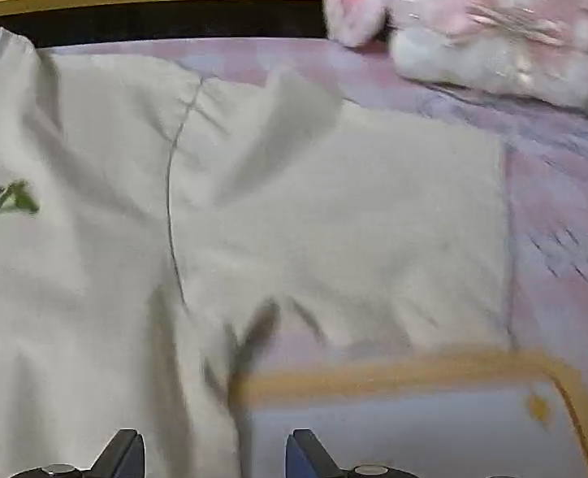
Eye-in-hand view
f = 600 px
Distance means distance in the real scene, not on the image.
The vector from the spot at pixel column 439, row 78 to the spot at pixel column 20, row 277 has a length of 0.303 m.
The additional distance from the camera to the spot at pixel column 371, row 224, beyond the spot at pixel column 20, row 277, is 0.054 m.
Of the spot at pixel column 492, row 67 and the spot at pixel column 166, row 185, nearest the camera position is the spot at pixel column 166, row 185.
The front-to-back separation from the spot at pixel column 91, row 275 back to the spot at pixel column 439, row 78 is 0.153 m.
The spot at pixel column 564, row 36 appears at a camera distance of 0.381 m.
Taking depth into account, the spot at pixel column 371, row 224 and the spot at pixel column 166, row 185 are 0.108 m apart.
